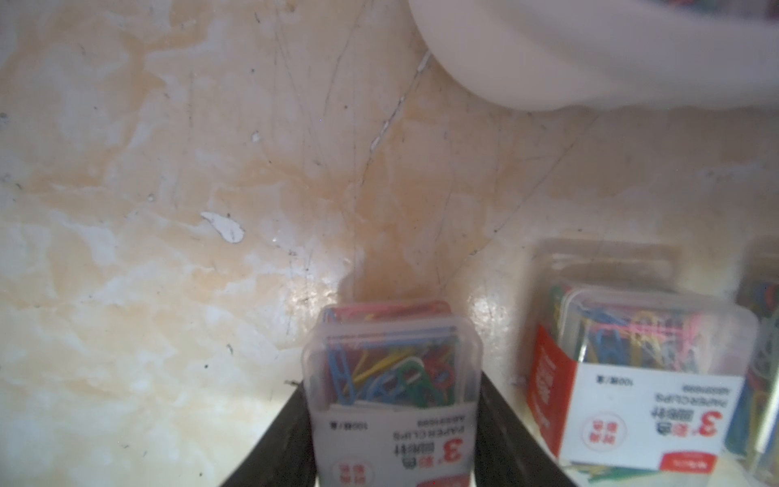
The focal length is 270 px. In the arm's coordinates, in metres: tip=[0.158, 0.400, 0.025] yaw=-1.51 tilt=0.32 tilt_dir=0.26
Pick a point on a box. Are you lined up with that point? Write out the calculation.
Box: at (642, 357)
Going straight down, the gripper lands at: (396, 368)
Error right in the picture ≈ 0.076 m
Error up in the picture ≈ 0.018 m
Picture right, in the arm's axes = (cos(yaw), sin(yaw)) = (cos(-1.51), sin(-1.51)) = (0.061, -0.998)
Picture up, in the arm's axes = (-sin(yaw), cos(yaw)) = (0.998, 0.061)
Move = error right * picture right + error up * picture up = 0.076 * (0.061, -0.998) + 0.018 * (0.998, 0.061) = (0.023, -0.075) m
Goal = tip + move = (0.158, 0.400) + (0.023, -0.075) = (0.181, 0.325) m
Length of the move = sqrt(0.023^2 + (-0.075)^2) = 0.078 m
Lined up (within 0.02 m)? 0.078 >= 0.02, so no
